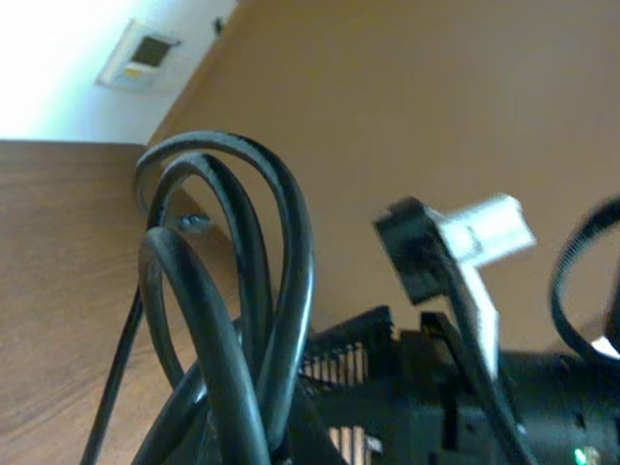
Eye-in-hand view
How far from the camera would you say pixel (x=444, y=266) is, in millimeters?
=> Approximately 184 millimeters.
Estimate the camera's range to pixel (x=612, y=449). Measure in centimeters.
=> 18.0 centimeters or so.
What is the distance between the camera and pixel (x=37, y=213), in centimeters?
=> The depth is 59.5 centimeters.
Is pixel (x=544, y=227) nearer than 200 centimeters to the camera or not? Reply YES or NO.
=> YES
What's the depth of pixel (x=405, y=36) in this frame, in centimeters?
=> Its depth is about 78.2 centimeters.
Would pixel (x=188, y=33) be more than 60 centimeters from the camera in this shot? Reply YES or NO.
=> YES
